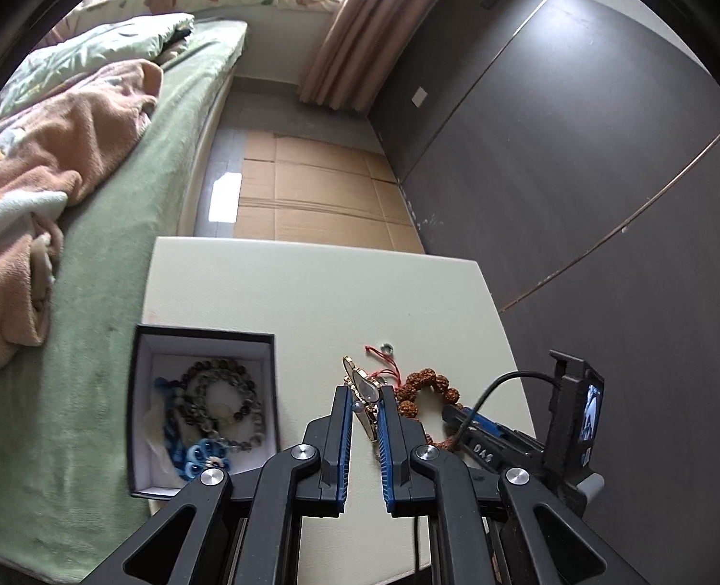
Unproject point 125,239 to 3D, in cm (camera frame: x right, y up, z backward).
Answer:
(-24.6, 6.2, -23.5)

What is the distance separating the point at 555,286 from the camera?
24.42 inches

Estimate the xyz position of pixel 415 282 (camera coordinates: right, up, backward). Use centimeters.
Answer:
(6.9, 1.3, -36.4)

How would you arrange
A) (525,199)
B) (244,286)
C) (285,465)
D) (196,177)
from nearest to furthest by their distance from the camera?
1. (285,465)
2. (244,286)
3. (196,177)
4. (525,199)

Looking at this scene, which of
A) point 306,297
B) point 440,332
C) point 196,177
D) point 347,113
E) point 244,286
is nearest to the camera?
point 244,286

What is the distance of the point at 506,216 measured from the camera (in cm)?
76.2

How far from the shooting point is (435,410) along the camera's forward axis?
11.15 inches

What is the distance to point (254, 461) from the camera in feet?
0.629

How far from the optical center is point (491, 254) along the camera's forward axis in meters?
0.814

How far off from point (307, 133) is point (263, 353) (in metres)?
1.313

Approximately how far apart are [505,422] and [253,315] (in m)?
0.313

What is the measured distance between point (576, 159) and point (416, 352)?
2.205 ft

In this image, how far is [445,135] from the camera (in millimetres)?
994

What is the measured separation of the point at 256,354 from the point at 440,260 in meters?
0.285

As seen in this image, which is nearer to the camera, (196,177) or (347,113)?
(196,177)

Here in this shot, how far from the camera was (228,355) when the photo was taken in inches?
8.64

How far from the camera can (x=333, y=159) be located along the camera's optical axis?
1.198 m

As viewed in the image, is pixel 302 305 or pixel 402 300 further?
pixel 402 300

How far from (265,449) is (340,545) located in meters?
0.107

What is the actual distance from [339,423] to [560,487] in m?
0.160

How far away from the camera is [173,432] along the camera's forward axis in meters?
0.167

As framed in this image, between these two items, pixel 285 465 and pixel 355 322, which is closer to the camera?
pixel 285 465

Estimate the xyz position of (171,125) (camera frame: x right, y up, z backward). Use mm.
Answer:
(-304, 281, -352)
